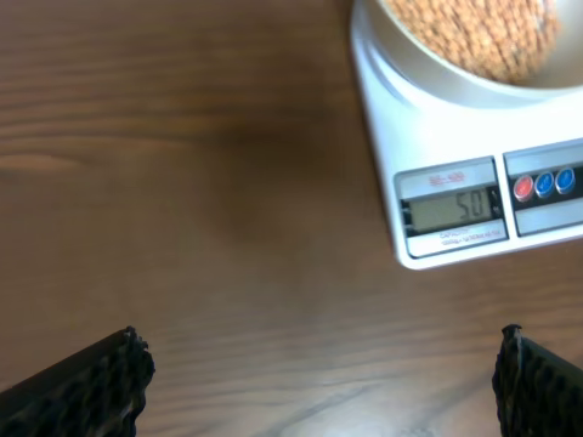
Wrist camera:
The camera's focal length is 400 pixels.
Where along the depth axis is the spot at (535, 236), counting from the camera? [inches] 9.5 in
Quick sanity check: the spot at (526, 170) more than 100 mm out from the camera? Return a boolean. true
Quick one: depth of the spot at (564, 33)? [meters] 0.227 m
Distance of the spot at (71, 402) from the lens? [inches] 3.0 in
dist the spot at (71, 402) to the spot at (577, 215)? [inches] 11.1 in
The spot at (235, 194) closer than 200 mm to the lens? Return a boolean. false
